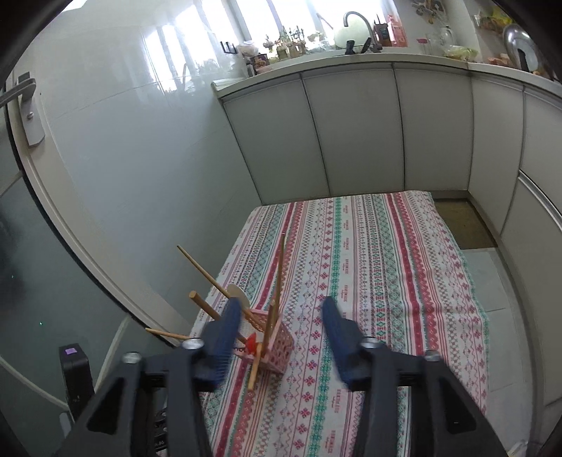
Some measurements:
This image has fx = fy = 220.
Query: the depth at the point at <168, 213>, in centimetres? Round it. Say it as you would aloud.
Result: Sixty-two centimetres
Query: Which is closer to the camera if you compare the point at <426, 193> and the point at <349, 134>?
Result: The point at <426, 193>
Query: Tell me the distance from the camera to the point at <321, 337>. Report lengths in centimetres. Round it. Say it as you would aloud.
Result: Thirty-six centimetres
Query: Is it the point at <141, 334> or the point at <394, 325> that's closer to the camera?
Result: The point at <394, 325>
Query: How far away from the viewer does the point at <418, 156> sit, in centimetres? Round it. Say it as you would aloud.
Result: Eighty-three centimetres
